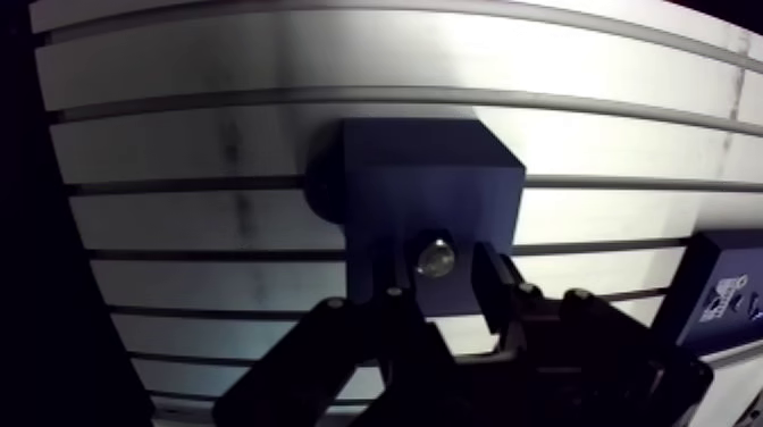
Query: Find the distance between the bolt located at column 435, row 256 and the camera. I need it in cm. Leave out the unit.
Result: 17.8
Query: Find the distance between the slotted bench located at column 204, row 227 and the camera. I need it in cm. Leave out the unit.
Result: 25.6
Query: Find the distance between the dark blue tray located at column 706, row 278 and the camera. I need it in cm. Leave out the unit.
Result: 26.3
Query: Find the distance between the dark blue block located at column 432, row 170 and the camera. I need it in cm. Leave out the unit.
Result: 17.0
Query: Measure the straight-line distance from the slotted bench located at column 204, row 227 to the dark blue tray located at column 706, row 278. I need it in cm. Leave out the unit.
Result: 37.0
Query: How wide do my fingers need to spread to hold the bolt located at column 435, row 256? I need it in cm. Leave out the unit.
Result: 1.7
